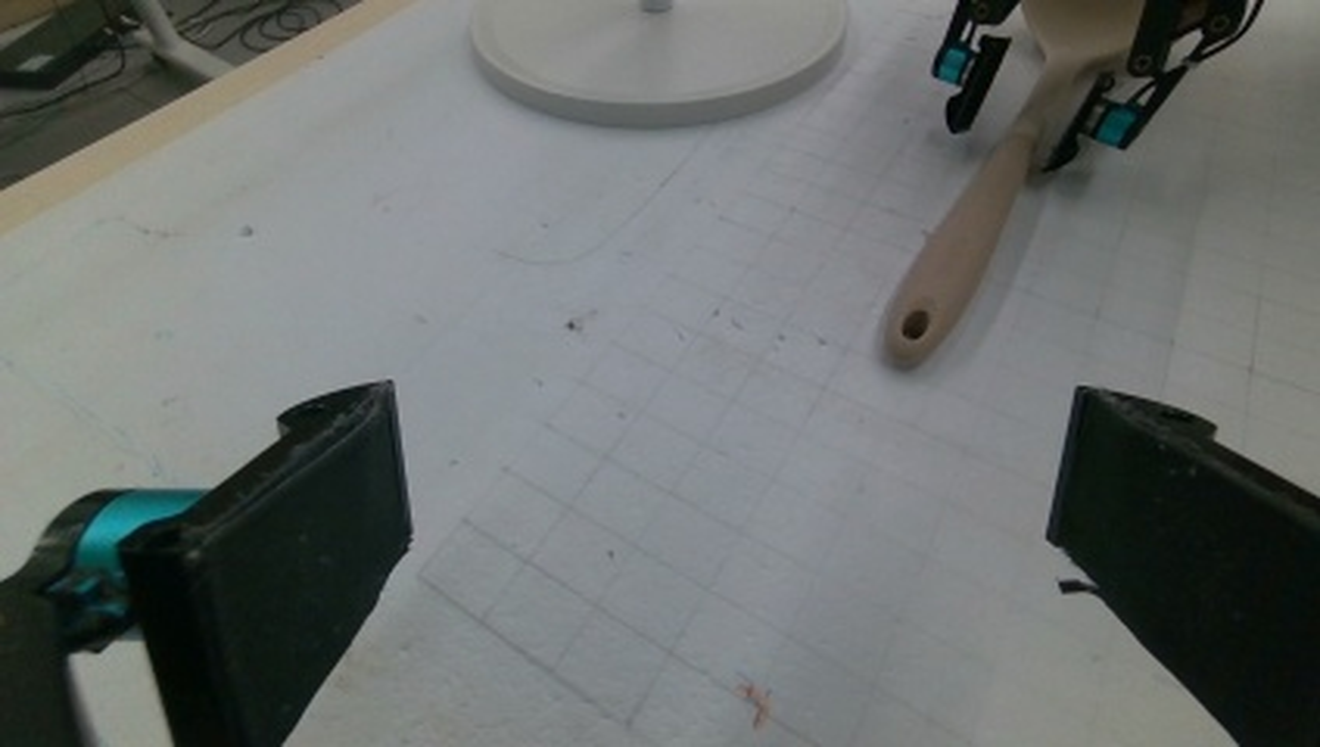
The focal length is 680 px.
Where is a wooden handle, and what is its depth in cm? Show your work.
Pixel: (938, 287)
Opposite edges: (937, 230), (985, 259)
Apparent span = sqrt((985 - 937)^2 + (259 - 230)^2) = 56 px
Actual span: about 2.0 cm
Distance = focal length * actual span / apparent span = 680 * 2.0 / 56 = 24.3 cm
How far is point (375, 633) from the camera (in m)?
0.177
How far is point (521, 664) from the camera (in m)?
0.172
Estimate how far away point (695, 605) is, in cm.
18.0
